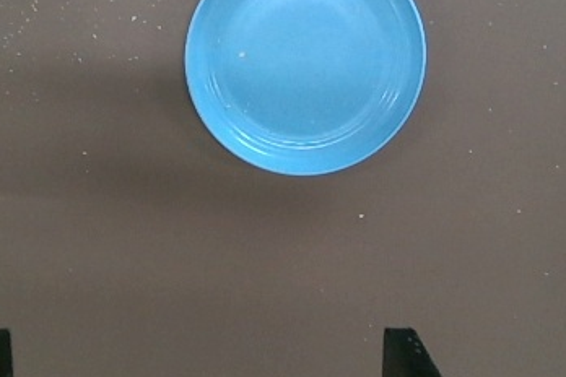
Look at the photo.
Along the direction of approach, how far does the blue plate seen at (304, 57) lie ahead of the tips (millimeters)?
=> About 379 mm
Estimate the left/right move needed to align the gripper with the blue plate seen at (304, 57). (in millimeters)
=> Right 65 mm
